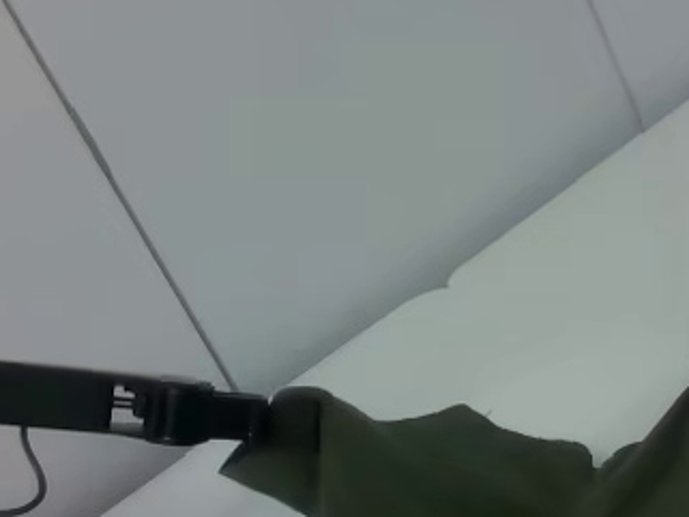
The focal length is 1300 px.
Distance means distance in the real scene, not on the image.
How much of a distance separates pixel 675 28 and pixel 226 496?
53.5 cm

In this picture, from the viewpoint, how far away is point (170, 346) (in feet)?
2.85

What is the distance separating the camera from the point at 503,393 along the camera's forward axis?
71.3cm

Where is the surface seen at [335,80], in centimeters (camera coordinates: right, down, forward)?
(-0.6, -12.4, 90.6)

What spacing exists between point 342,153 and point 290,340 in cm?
13.6

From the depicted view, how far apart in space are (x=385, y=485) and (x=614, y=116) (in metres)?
0.55

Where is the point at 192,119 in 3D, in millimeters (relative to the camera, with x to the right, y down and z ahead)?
(-100, -92, 862)

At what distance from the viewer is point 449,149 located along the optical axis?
0.95 metres

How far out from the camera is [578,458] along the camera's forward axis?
59.8 cm

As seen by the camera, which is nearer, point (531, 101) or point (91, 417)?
point (91, 417)

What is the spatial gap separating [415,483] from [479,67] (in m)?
0.47

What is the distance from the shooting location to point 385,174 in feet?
3.05

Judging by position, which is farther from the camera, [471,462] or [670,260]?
[670,260]

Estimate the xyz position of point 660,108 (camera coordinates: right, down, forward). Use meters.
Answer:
(0.252, -0.120, 1.037)

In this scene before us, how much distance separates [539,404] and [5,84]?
38.1 cm

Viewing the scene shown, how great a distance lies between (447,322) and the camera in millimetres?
852

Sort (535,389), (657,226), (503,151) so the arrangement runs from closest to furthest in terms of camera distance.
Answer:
(535,389) → (657,226) → (503,151)

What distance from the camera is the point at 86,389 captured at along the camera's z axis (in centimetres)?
54.6

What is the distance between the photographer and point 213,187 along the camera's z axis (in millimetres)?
874

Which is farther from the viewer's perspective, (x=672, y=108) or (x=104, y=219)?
(x=672, y=108)

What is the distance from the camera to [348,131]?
35.98 inches

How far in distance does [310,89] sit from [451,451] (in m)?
0.38

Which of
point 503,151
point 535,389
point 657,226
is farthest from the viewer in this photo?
point 503,151
